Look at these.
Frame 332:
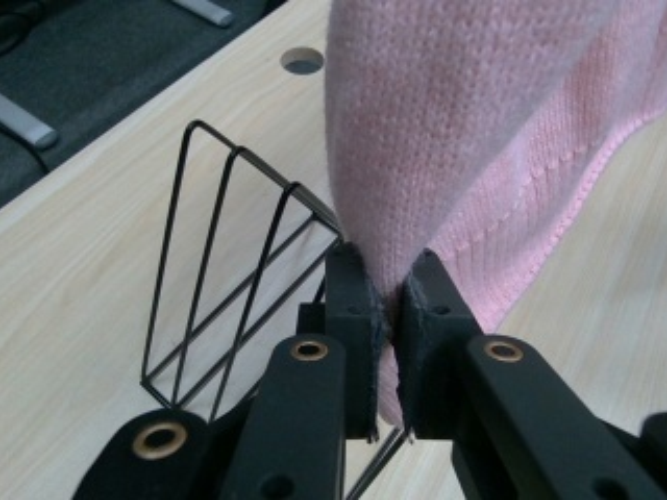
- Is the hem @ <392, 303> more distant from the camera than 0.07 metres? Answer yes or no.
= yes
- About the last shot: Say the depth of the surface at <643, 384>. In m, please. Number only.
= 0.334
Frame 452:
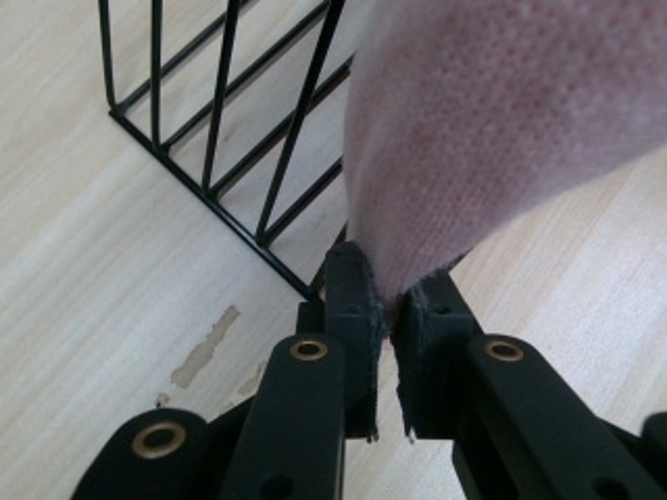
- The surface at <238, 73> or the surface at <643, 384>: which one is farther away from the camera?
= surface at <238, 73>
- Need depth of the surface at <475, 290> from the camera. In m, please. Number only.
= 0.195
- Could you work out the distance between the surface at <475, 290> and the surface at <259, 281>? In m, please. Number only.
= 0.094
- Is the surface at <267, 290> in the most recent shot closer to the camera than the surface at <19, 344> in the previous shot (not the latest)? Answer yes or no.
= yes
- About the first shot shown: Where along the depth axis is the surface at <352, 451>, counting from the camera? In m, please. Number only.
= 0.305
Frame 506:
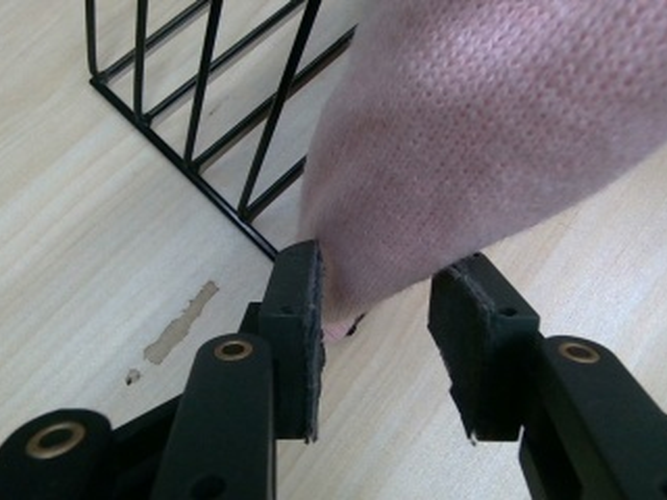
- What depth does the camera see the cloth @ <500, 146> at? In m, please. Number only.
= 0.065
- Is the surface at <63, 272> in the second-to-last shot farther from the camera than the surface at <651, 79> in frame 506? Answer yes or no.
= yes
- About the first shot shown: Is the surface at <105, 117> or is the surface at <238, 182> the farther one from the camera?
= surface at <105, 117>
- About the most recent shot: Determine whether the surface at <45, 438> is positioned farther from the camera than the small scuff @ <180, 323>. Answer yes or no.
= no
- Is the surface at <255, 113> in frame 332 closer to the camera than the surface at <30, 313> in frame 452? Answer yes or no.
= no
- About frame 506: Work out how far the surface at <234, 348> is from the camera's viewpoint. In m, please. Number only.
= 0.071
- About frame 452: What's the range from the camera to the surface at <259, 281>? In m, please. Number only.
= 0.197
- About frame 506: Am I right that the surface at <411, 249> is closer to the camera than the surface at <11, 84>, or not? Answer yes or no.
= yes
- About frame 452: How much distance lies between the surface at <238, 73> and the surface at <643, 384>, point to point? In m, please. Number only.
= 0.229
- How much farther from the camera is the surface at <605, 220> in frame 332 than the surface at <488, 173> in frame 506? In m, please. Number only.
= 0.342
